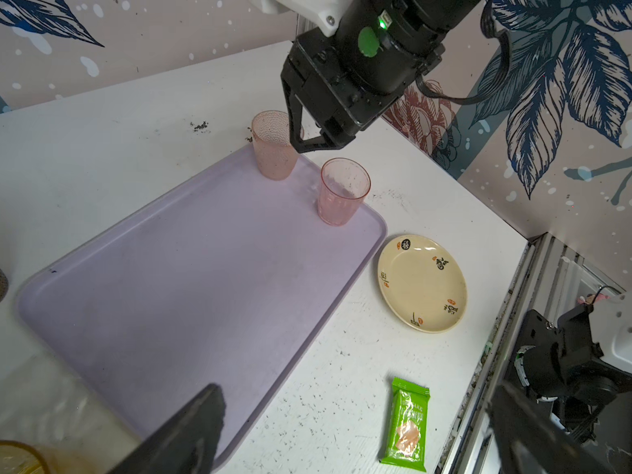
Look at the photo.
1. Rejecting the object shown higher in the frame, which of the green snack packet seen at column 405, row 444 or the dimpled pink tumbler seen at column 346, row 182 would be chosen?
The green snack packet
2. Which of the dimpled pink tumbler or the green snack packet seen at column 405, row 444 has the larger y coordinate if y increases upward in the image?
The dimpled pink tumbler
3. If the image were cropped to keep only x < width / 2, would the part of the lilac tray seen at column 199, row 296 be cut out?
No
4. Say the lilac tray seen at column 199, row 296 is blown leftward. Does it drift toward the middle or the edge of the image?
The edge
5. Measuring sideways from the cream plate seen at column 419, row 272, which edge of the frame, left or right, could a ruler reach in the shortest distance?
Right
